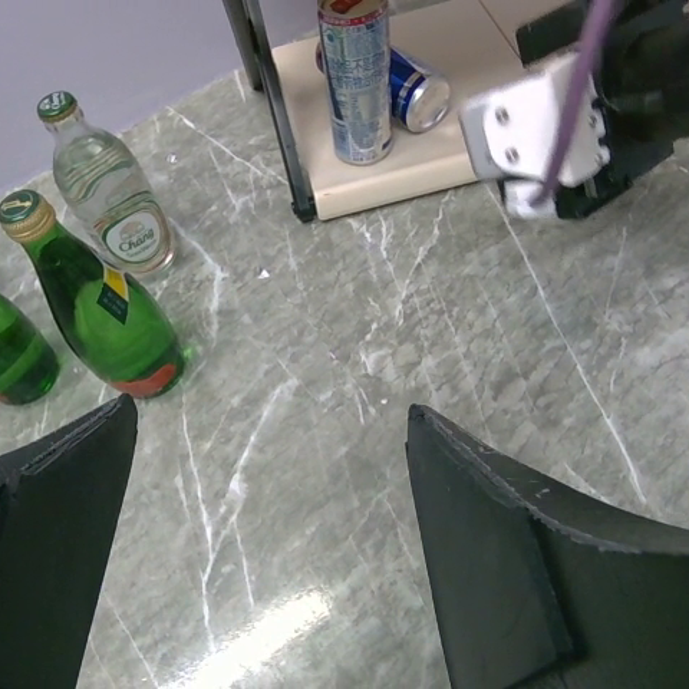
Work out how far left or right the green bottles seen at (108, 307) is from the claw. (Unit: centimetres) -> left by 11.4
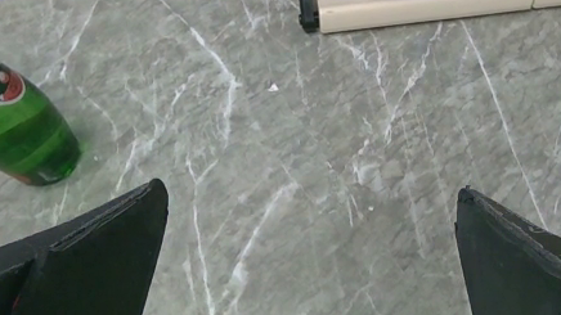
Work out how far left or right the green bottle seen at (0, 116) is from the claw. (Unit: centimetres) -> left by 24.3
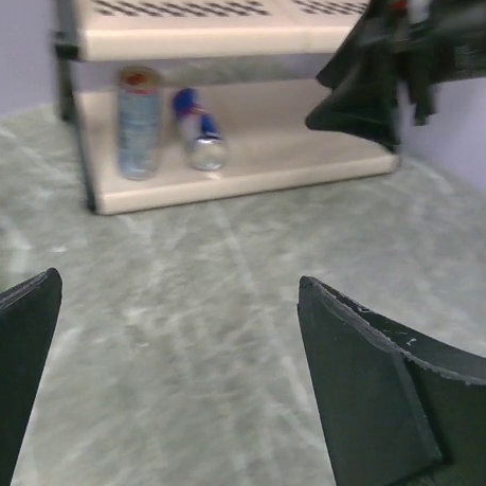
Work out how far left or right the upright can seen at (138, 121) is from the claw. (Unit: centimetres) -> left by 6.4
